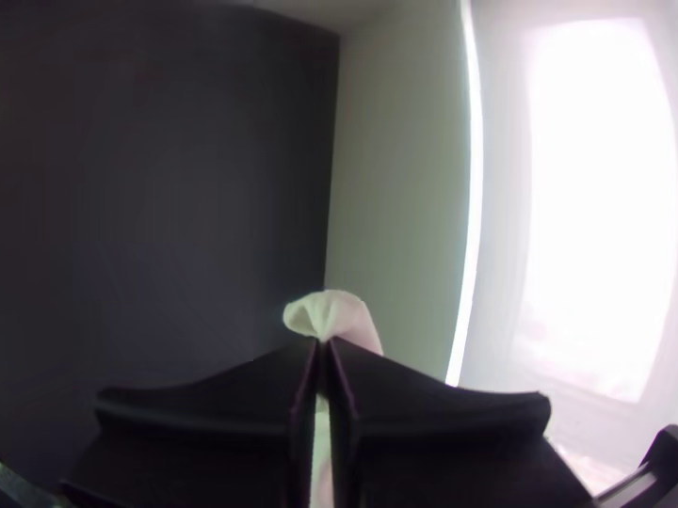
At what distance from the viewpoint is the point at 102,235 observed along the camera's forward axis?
2.411 ft

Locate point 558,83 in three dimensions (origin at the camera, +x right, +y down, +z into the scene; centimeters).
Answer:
(45.0, -34.5, 47.7)

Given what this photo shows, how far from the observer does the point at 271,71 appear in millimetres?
941

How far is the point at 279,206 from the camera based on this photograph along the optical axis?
1.049 metres

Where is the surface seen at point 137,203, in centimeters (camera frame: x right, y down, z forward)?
(-56.8, -14.6, 78.4)

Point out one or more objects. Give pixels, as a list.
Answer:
- white cloth (331, 313)

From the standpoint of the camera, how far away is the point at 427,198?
79.5cm

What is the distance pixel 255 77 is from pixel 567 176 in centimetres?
91.7

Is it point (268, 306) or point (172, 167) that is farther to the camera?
point (268, 306)

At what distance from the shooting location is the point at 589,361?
1.464 feet

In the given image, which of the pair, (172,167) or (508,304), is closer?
(508,304)

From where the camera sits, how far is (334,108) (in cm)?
110.2

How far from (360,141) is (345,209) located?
0.234 metres

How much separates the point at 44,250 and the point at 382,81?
1131mm

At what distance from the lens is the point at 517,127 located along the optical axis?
57.4 centimetres

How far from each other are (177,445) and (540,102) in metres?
0.738

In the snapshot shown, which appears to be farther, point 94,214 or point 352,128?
point 352,128

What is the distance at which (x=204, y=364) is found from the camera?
0.976m
